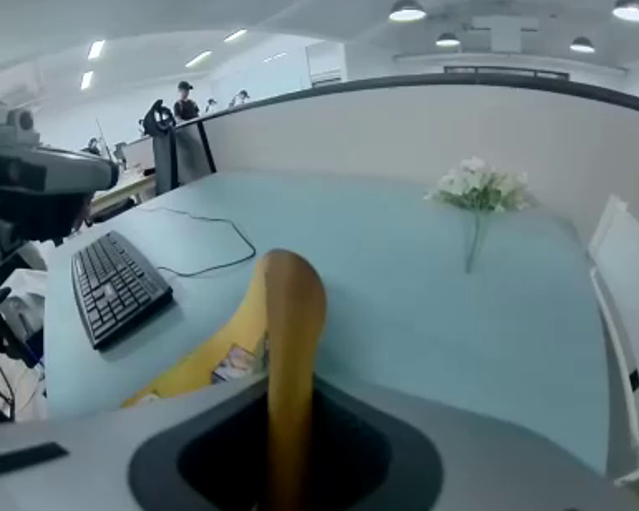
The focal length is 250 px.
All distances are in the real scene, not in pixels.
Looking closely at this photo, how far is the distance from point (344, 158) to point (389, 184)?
181 mm

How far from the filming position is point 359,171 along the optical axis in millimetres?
709

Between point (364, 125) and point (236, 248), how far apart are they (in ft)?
1.554

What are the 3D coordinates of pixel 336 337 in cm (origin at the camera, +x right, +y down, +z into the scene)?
(1.9, 8.9, 26.4)

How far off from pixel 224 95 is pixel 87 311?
6344 mm

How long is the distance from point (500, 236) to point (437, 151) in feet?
0.896

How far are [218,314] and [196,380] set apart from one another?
9.8cm

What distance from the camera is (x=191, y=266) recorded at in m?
0.405

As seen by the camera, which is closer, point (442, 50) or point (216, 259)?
point (216, 259)

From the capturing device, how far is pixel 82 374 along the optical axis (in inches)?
8.62

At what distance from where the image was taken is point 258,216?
1.808 feet

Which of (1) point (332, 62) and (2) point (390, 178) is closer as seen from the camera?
(2) point (390, 178)

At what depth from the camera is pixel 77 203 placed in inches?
6.52

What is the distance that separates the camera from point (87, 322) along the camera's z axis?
0.274 metres

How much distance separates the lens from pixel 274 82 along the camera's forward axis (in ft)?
15.742

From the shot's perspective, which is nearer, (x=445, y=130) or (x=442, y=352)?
(x=442, y=352)

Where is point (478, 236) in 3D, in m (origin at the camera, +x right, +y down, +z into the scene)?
(0.273, -0.031, 0.393)

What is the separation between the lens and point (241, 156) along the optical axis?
3.239 ft

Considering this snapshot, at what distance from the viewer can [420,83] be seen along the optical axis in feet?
1.611

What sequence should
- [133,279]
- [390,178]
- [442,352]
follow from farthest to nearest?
[390,178]
[133,279]
[442,352]

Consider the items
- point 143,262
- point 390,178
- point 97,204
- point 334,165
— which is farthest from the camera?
point 97,204

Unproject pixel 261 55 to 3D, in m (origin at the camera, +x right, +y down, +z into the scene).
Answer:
(-1.211, -4.500, 4.536)

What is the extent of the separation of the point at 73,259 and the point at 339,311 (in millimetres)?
645
